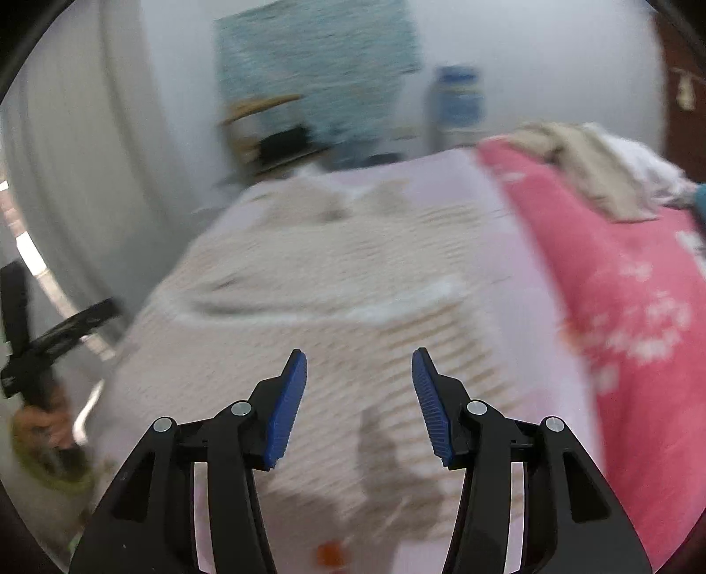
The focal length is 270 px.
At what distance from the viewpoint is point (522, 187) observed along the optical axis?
33.8cm

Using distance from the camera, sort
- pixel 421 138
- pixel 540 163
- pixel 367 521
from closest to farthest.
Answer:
pixel 367 521, pixel 540 163, pixel 421 138

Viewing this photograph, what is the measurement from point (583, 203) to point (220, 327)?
1.453 feet

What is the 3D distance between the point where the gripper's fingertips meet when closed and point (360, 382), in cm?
5.3

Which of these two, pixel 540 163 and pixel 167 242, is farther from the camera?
pixel 167 242

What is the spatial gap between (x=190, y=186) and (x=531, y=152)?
161.4 cm

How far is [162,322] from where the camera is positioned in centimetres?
23.8

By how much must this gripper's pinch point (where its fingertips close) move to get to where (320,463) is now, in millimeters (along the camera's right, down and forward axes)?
(-26, 72, 15)

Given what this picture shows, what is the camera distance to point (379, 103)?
139.3cm

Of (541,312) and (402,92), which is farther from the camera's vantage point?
(402,92)

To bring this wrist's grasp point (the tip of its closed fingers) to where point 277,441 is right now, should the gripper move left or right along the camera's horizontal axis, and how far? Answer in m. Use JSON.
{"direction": "left", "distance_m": 0.026}

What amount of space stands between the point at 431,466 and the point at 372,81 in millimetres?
1798

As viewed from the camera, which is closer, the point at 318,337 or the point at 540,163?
the point at 318,337

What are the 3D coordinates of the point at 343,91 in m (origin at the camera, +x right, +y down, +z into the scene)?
(-0.106, -1.230, 1.351)

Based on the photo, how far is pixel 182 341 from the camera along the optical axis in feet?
0.729

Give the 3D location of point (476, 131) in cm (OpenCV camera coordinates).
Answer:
(66.2, -90.2, 125.5)

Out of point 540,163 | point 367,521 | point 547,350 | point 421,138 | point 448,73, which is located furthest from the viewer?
point 421,138

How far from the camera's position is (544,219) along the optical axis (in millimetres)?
277

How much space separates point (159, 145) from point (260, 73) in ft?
2.598

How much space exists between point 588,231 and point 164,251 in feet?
5.830

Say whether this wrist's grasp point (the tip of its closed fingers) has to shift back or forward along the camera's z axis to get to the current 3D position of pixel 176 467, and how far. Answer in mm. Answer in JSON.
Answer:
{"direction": "back", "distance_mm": 78}

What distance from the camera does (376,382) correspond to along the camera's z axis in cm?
17.4

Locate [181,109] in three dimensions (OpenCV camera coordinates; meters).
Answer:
(-1.056, -1.064, 1.070)

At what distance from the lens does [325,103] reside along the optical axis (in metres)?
1.409

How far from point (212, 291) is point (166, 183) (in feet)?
4.985

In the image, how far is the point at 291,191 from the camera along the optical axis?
387mm

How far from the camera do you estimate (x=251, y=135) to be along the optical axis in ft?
4.545
